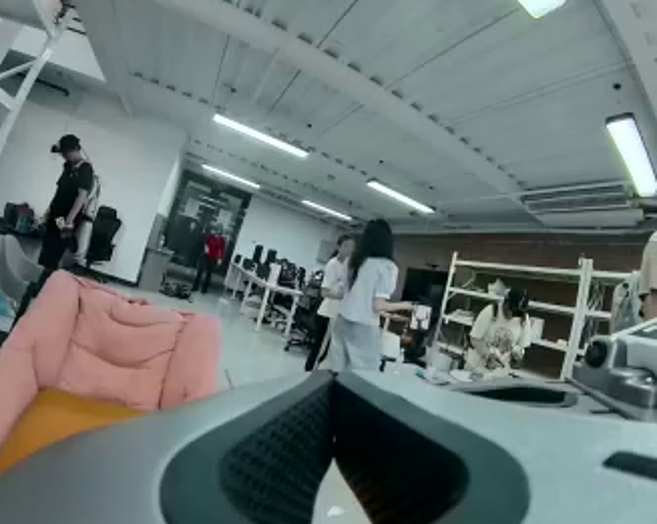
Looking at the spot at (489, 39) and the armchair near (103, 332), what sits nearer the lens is the armchair near (103, 332).
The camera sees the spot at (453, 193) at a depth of 4.50 metres.
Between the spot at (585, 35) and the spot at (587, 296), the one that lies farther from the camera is the spot at (587, 296).
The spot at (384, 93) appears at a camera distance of 2.49 metres.
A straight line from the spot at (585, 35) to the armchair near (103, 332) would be 2.86 metres long.
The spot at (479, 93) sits 2.16 metres from the camera.
